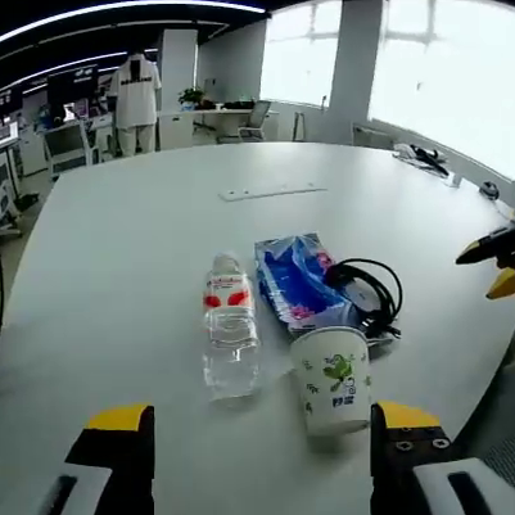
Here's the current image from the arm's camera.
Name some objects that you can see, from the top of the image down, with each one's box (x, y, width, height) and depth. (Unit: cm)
- green potted plant: [179, 87, 25, 22]; 291.4 cm
- gray mesh chair: [217, 100, 54, 44]; 284.7 cm
- gray mesh chair: [44, 121, 50, 59]; 171.6 cm
- gray mesh chair: [352, 123, 42, 27]; 210.7 cm
- white power strip: [218, 182, 109, 20]; 63.9 cm
- blue plastic packet: [256, 234, 97, 99]; 33.9 cm
- clear plastic bottle: [203, 253, 56, 145]; 22.7 cm
- black coiled cable: [324, 258, 79, 81]; 29.0 cm
- white paper cup: [290, 326, 81, 109]; 20.4 cm

